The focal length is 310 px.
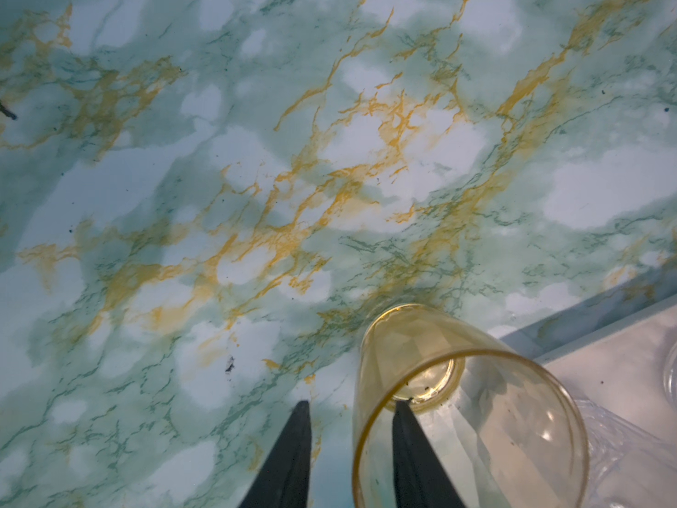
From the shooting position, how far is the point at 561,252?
0.546 feet

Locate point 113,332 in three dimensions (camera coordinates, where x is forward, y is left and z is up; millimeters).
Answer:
(166, 115, -37)

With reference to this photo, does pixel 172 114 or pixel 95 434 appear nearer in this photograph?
pixel 172 114

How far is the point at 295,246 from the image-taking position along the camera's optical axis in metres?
0.163

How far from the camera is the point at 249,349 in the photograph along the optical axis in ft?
0.555

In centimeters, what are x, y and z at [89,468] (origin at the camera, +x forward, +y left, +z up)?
(17.5, 13.1, -10.6)

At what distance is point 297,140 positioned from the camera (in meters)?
0.156

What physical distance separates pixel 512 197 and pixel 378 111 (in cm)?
8.4

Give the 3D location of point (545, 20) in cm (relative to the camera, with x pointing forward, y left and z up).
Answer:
(15.1, -10.7, 11.3)

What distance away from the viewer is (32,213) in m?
0.157

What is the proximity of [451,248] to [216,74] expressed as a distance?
0.146m

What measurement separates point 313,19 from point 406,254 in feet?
0.392

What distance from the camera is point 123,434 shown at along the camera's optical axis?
173mm

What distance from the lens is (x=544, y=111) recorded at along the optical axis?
0.157 meters

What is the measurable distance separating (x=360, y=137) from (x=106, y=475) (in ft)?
0.705

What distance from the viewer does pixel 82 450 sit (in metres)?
0.174

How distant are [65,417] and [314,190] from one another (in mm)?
170

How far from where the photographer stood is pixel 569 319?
0.171m

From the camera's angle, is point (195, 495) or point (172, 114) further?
point (195, 495)

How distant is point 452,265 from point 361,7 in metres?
0.132
